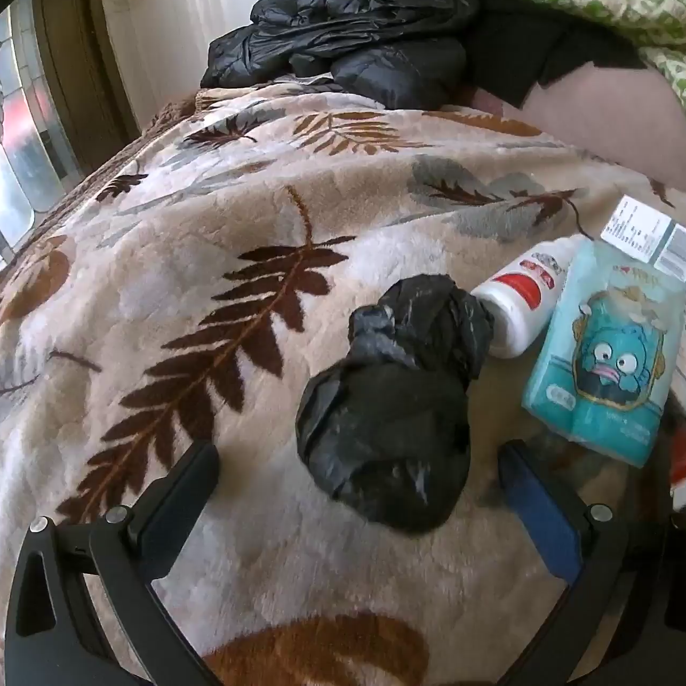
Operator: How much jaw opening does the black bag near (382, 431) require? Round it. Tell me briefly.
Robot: Looks like 0.04m.
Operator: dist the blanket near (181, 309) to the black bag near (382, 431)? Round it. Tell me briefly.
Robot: Estimated: 0.11m.
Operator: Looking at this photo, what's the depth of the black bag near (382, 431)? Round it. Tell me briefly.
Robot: Close to 0.08m.
